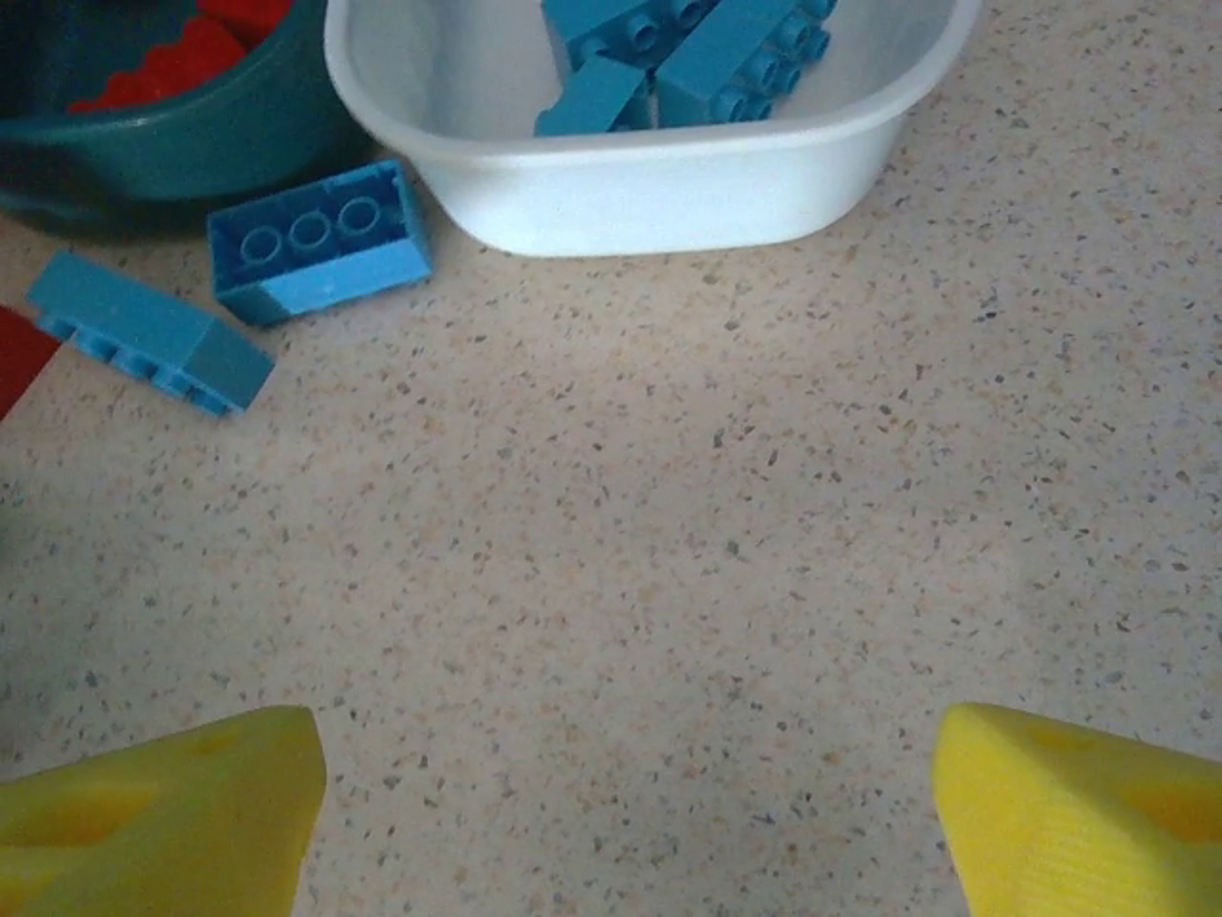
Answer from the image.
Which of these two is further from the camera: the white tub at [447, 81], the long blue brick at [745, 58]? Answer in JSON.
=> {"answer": "white tub"}
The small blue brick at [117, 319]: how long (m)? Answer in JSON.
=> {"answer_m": 0.071}
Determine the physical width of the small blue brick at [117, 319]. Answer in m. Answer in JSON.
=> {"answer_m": 0.026}
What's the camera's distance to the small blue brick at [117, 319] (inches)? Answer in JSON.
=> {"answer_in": 8.5}
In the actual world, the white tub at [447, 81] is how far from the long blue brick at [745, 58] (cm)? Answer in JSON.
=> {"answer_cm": 10.3}
